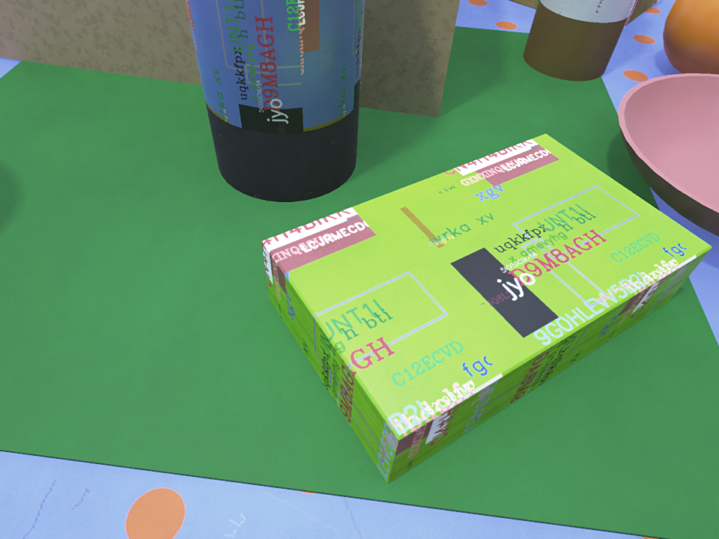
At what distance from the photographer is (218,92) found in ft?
0.717

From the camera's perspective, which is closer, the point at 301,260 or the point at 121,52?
the point at 301,260

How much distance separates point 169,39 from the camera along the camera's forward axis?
307 mm

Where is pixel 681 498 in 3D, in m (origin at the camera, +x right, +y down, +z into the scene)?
(0.106, 0.075, 0.165)

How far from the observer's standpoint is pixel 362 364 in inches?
5.98

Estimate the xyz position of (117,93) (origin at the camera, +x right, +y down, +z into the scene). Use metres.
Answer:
(-0.151, -0.110, 0.315)

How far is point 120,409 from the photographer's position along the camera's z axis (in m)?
0.176

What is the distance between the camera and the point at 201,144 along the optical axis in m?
0.283

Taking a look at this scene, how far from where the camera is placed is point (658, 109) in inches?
11.55

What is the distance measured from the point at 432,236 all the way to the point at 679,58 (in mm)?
282

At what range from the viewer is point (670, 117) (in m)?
0.296

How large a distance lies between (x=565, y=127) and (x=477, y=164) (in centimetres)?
12.5

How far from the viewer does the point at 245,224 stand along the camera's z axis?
9.52 inches

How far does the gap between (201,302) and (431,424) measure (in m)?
0.112

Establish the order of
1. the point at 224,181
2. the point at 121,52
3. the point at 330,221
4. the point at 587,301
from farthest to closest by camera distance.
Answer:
the point at 121,52 > the point at 224,181 > the point at 330,221 > the point at 587,301

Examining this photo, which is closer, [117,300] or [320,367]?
[320,367]

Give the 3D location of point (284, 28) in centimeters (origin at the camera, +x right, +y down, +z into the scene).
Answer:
(-2.8, -9.2, 19.0)

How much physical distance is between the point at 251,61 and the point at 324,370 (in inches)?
4.91

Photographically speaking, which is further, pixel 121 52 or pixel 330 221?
pixel 121 52

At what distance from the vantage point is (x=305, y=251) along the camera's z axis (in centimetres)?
18.2

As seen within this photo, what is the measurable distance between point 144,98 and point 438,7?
0.185m

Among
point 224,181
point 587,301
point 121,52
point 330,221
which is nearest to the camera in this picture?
point 587,301

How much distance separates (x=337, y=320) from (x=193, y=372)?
6.4cm
